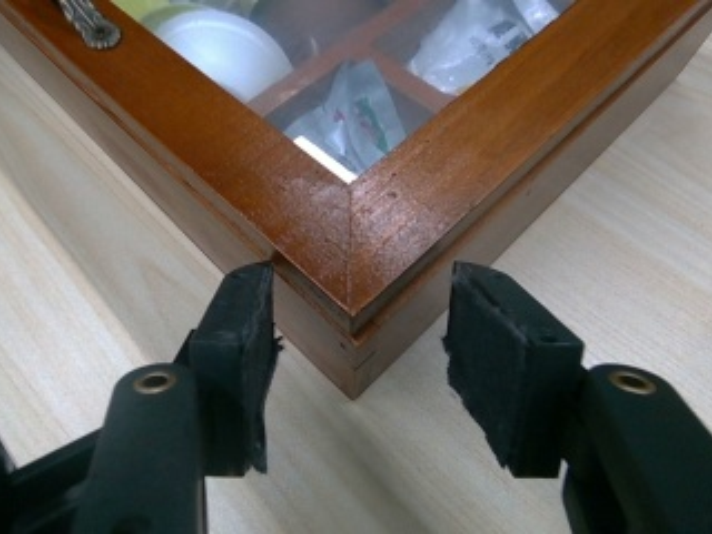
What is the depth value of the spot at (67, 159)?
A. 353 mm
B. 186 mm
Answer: B
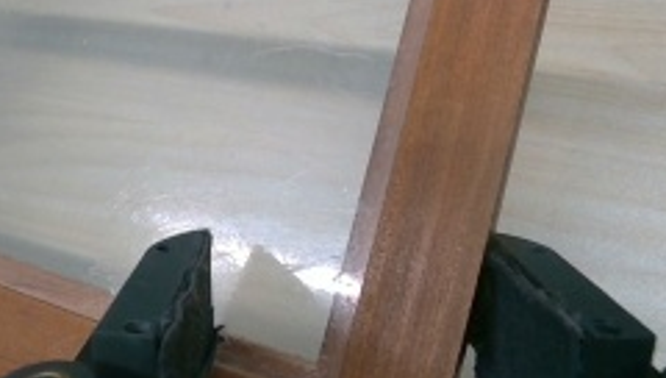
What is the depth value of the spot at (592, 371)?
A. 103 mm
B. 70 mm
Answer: B
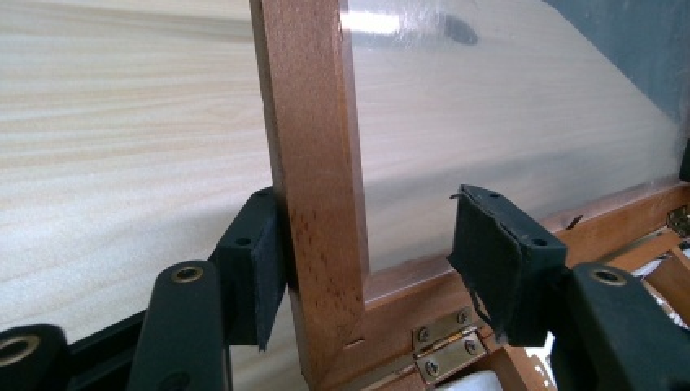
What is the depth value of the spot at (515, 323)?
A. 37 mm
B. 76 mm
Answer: B
